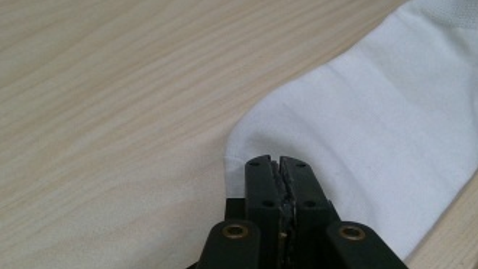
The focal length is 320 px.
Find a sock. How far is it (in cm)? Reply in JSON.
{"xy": [390, 117], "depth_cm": 13.9}
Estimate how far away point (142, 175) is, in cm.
13.7
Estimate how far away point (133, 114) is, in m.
0.151
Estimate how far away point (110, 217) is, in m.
0.127
